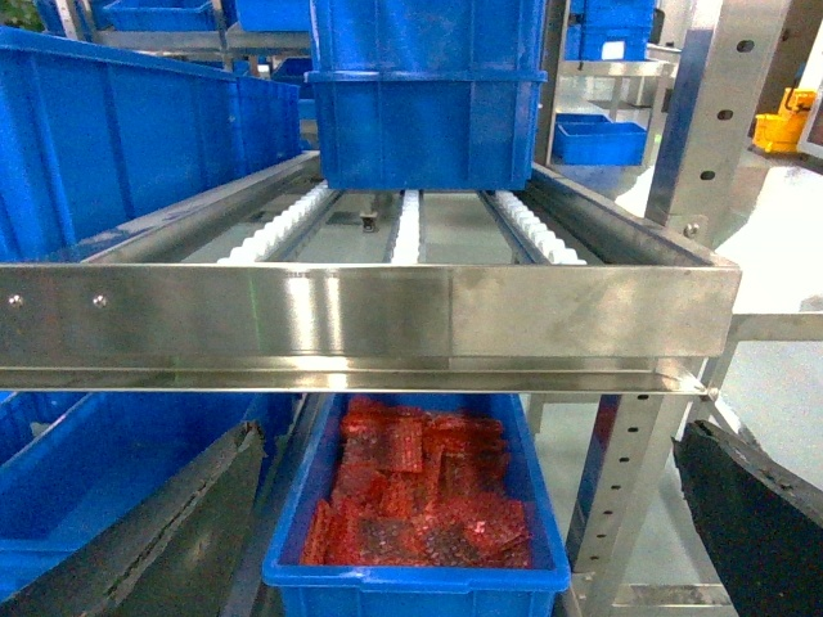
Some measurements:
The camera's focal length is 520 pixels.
To pick up the large bright-blue plastic bin @ <399, 131>, how wide is it across? Use cm. Just the number.
Answer: 16.2
At what distance from the camera does the blue bin @ <116, 446> appear? Use cm. Just the number.
Answer: 100.5
What's the depth to the large bright-blue plastic bin @ <399, 131>? Use cm. Just the number.
Answer: 77.4
